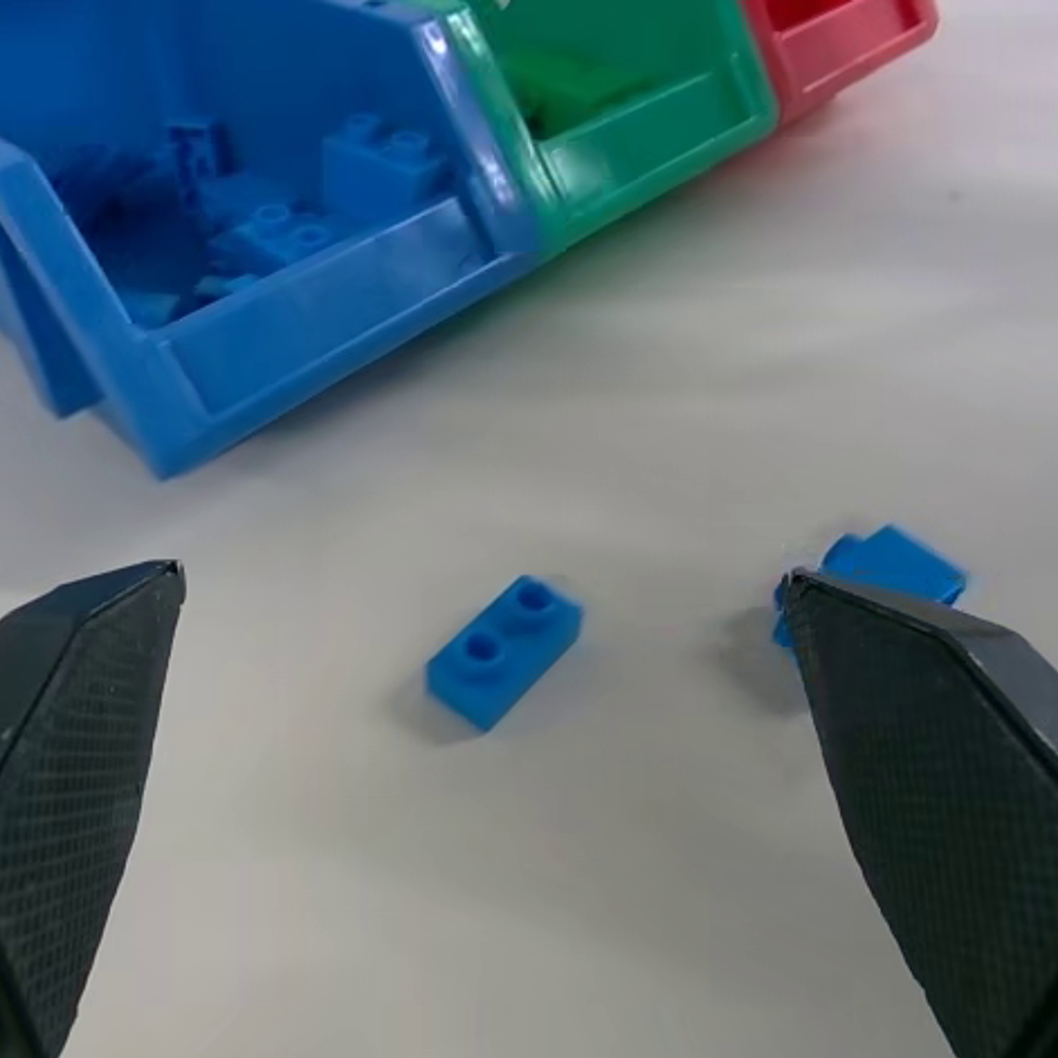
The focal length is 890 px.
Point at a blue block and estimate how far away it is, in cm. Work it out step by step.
Position in the image: (495, 661)
Opposite edges: (449, 706), (559, 593)
Size in pixels = √((559 - 449)² + (706 - 593)²) = 158 px
Actual size ≈ 3.2 cm
Depth = focal length × actual size / size in pixels = 890 × 3.2 / 158 = 18.0 cm
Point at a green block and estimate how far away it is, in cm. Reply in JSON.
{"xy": [609, 140], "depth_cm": 26.2}
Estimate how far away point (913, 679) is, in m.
0.077
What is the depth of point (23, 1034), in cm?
6.5
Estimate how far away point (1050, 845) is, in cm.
6.2
